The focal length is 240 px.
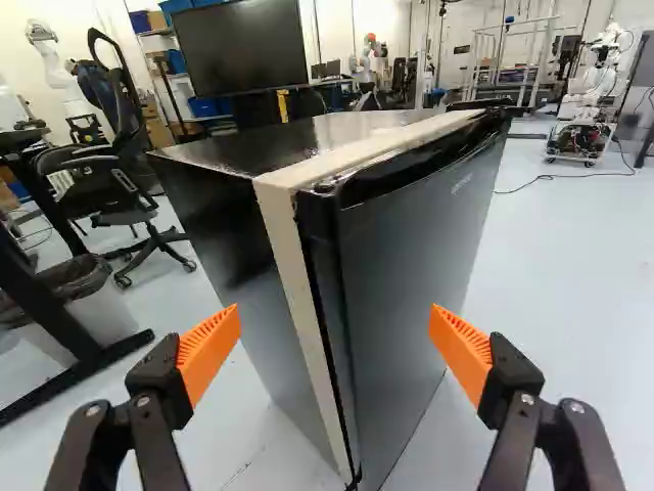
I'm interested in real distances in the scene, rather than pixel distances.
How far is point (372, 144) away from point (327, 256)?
0.468ft

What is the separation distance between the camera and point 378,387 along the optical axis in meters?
0.330

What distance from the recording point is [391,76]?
7340 mm

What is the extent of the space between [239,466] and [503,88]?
730.4 centimetres

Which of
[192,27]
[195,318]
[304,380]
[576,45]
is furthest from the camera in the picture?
[576,45]

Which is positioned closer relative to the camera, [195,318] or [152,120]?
[195,318]

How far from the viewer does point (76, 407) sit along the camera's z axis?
827 millimetres

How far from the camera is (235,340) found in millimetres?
174

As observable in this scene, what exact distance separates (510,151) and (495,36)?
4394 millimetres

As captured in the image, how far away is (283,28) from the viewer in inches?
100.28

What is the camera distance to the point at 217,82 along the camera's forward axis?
9.474 feet

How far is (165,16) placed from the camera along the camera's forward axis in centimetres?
242.6

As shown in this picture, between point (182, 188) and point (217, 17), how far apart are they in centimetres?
311.4

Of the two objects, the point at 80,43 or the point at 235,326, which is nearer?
the point at 235,326

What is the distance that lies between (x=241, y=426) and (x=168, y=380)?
32.37 inches

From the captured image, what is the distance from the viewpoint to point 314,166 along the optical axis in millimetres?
204

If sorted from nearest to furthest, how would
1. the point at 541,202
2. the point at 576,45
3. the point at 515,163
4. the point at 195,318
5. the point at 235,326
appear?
the point at 235,326 < the point at 195,318 < the point at 541,202 < the point at 515,163 < the point at 576,45

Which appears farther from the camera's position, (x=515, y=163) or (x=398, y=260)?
(x=515, y=163)

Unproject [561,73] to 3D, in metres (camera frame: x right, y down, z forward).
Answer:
(4.991, -4.055, 5.241)

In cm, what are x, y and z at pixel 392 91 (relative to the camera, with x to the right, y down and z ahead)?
(171.0, -504.7, 750.1)

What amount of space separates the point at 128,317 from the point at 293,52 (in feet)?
10.549

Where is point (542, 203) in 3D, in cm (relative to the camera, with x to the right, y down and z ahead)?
(158.5, -40.3, 187.3)

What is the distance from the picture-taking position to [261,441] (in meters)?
0.707
